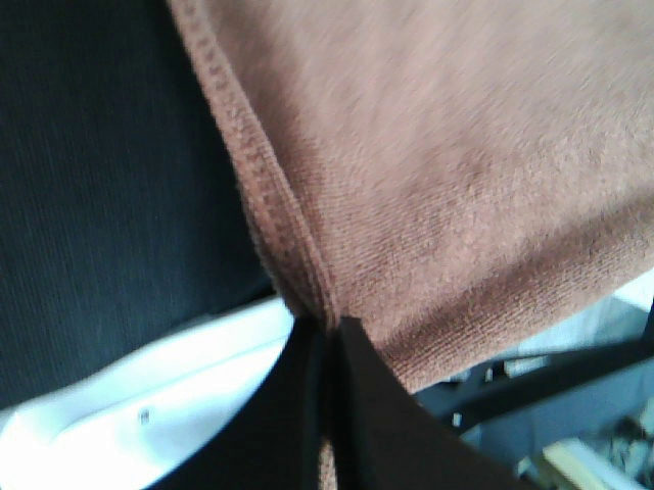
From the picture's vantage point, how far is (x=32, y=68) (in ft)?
0.44

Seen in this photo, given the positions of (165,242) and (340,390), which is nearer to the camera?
(340,390)

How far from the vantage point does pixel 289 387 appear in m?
0.09

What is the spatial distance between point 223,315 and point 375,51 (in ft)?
0.38

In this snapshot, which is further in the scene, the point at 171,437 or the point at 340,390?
the point at 171,437

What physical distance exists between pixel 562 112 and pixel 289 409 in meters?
0.22

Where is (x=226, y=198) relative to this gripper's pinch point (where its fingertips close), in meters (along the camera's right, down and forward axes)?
(-0.035, -0.040, 0.059)

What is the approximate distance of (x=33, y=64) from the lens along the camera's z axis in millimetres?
135

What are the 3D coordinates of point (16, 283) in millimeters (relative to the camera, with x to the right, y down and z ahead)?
(-92, 18, 152)

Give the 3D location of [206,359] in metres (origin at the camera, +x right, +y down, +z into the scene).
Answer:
(-0.047, 0.054, 0.200)

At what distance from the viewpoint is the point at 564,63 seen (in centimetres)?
24.2

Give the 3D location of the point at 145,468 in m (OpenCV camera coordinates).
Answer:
(-0.071, 0.097, 0.202)

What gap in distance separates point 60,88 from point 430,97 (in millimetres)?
134

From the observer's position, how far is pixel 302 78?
173 millimetres

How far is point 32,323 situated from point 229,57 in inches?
4.05

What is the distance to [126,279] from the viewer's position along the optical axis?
0.17m

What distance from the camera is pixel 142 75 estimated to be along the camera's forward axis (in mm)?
150

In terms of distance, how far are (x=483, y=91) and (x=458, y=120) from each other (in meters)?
0.02

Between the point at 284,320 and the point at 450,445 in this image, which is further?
the point at 284,320

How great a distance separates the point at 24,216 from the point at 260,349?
0.344 ft

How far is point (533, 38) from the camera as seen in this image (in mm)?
232

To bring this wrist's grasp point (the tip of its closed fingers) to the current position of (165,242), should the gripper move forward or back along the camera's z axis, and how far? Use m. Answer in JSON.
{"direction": "forward", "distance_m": 0.053}

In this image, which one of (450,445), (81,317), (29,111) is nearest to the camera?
(450,445)

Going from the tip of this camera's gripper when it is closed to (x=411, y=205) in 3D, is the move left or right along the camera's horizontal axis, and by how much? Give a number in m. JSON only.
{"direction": "right", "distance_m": 0.034}

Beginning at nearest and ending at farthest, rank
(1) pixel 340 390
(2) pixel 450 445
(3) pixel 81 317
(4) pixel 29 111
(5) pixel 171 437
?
(2) pixel 450 445, (1) pixel 340 390, (4) pixel 29 111, (3) pixel 81 317, (5) pixel 171 437

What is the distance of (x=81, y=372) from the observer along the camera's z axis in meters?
0.17

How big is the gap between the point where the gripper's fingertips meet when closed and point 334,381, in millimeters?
21
